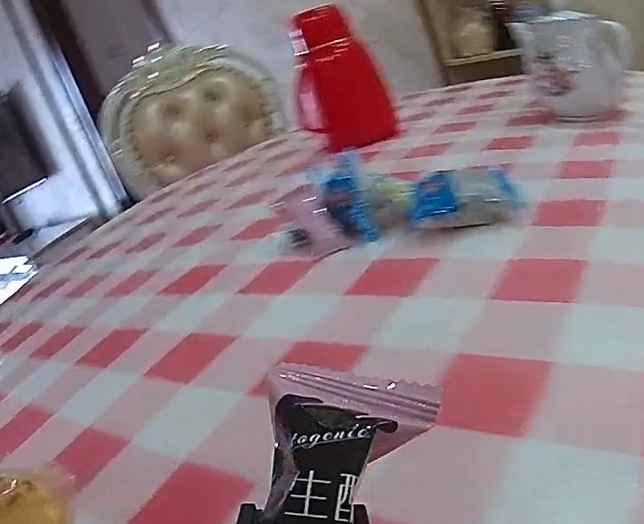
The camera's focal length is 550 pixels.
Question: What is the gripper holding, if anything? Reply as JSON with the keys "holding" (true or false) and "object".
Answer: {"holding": true, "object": "small pink and black wrapped packet"}

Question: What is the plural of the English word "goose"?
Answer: The plural of "goose" is "geese".

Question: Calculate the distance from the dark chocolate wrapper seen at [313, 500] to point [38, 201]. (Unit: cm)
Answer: 418

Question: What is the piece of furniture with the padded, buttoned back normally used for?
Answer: It is a chair, which is normally used for sitting on.

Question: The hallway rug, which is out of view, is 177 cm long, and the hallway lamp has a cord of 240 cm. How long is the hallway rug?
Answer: The hallway rug is 177 cm long.

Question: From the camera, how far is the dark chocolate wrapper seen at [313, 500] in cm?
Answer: 10

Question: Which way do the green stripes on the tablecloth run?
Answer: It isn't green striped; it's red and white checked.

